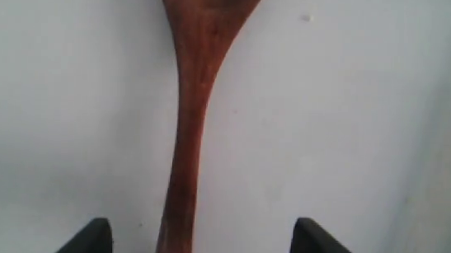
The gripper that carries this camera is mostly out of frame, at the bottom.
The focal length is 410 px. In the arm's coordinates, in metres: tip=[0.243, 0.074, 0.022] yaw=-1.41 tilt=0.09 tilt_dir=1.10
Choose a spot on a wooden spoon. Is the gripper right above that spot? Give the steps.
Wooden spoon: at (190, 153)
Spot straight below the gripper: (208, 204)
Gap right in the picture ≈ -0.006 m
Gap up in the picture ≈ 0.023 m
Picture right, in the arm's axes = (cos(yaw), sin(yaw)) = (cos(-1.41), sin(-1.41)) = (0.160, -0.987)
Picture up, in the arm's axes = (-sin(yaw), cos(yaw)) = (0.987, 0.160)
Move = gap right × picture right + gap up × picture up = -0.006 × (0.160, -0.987) + 0.023 × (0.987, 0.160) = (0.022, 0.010) m
Goal = tip + move = (0.243, 0.074) + (0.022, 0.010) = (0.265, 0.084) m
Distance to move = √(0.022² + 0.010²) = 0.024 m
Lined up (within 0.02 m)? 0.024 ≥ 0.02, so no
